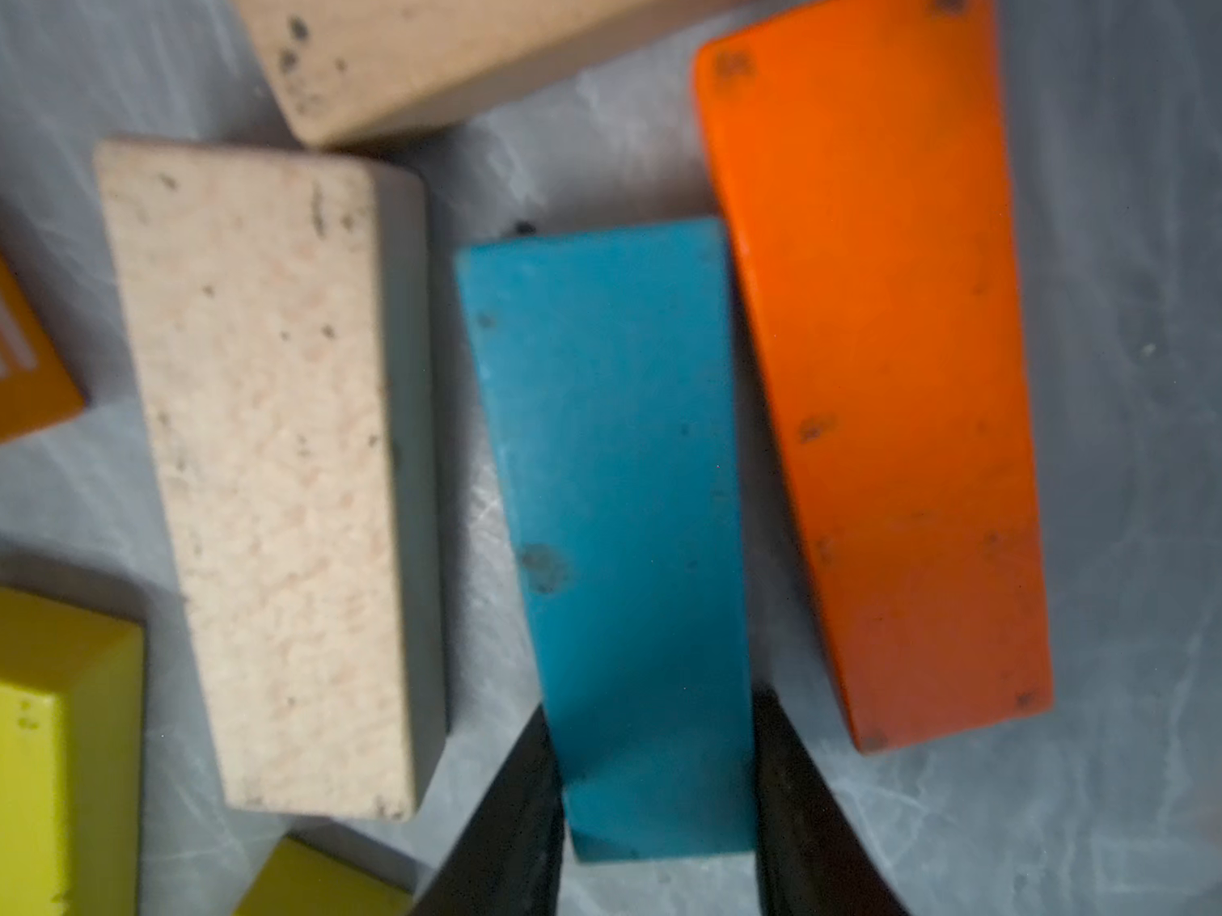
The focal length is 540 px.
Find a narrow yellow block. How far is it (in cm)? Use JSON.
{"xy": [23, 671], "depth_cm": 8.0}
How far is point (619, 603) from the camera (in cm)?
7.3
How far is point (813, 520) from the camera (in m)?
0.069
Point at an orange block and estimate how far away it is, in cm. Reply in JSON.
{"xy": [928, 627], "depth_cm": 7.4}
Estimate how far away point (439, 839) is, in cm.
10.8
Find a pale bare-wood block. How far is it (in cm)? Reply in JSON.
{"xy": [265, 246], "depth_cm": 6.1}
